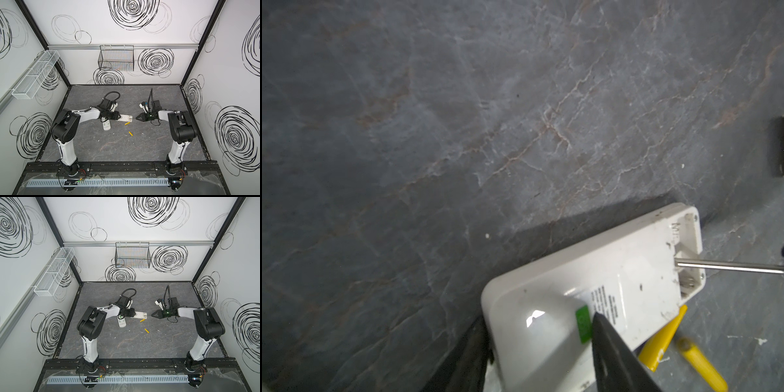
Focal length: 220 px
Prompt: What's the sideways correction so the jaws line up with the remote located at x=603, y=282? I need it in metres.
Response: Right 0.030m.

Prompt: Tell me the along-axis distance from the gripper's tips to the remote located at x=603, y=282. I need it in metres.
Response: 0.012m.

Prompt: need the TCP aimed at the remote located at x=603, y=282, camera frame up or down?
Response: Up.

